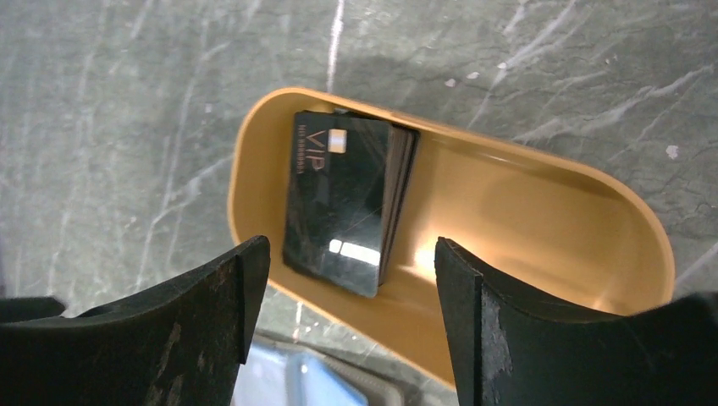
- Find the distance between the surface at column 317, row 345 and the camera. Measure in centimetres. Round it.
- 24 centimetres.
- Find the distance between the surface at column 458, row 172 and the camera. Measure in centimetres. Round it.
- 18 centimetres.
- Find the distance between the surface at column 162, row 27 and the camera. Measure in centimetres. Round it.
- 27 centimetres.
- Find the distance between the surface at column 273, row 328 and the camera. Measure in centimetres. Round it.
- 26 centimetres.
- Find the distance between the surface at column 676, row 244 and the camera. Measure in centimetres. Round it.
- 14 centimetres.
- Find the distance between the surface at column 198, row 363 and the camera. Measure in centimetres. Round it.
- 9 centimetres.
